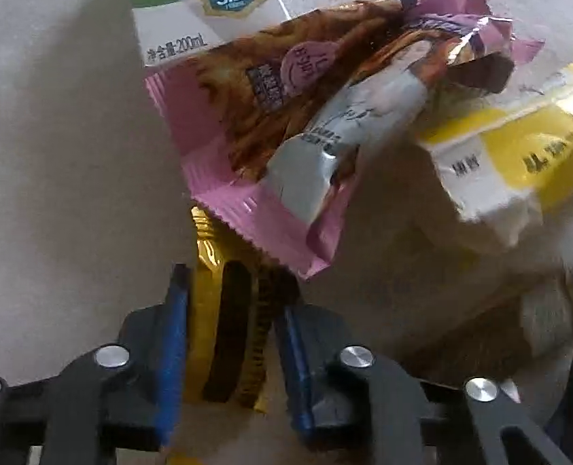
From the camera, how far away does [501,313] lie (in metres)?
0.147

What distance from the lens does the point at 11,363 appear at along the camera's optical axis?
0.453 ft

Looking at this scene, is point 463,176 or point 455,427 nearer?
point 455,427

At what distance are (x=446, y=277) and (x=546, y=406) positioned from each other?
7.7 cm

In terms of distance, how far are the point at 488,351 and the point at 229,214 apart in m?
0.112

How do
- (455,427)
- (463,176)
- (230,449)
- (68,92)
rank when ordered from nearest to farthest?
(455,427) < (463,176) < (230,449) < (68,92)

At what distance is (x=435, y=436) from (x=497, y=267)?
0.097 meters

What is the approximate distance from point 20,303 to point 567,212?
234mm

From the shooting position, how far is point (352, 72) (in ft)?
0.393

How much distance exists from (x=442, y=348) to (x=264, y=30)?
0.126 m

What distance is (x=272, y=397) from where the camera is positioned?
140 mm

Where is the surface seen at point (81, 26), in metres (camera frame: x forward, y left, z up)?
(0.166, 0.098, 0.098)

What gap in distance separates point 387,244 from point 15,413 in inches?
5.05

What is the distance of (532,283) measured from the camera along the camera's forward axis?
149 mm

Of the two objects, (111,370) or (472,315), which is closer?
(111,370)

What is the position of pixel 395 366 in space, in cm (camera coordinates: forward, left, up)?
(8.2, -2.3, -2.8)

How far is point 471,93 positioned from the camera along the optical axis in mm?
124

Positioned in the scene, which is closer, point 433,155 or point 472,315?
point 433,155

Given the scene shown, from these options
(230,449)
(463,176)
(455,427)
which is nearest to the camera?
(455,427)

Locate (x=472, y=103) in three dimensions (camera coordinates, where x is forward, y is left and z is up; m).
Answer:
(0.123, -0.062, 0.040)

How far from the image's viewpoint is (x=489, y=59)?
124 mm

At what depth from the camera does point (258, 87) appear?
118 mm

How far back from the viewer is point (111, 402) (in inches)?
2.74
